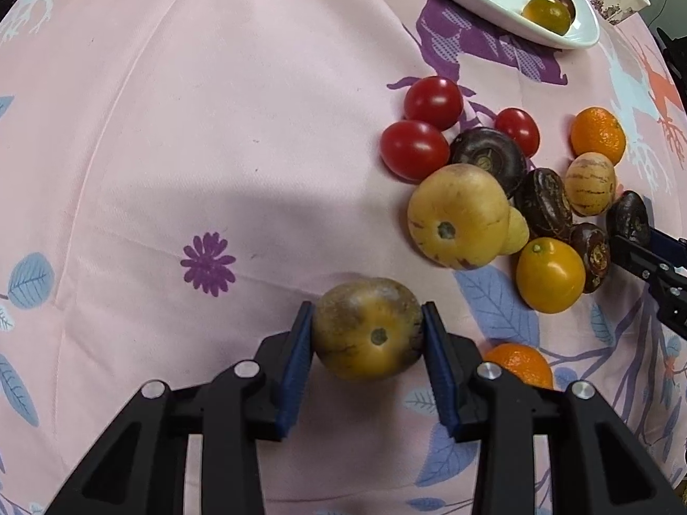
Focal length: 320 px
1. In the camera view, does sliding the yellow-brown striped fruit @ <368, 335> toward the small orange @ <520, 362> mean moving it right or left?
Right.
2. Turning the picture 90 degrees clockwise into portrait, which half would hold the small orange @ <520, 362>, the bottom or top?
Bottom.
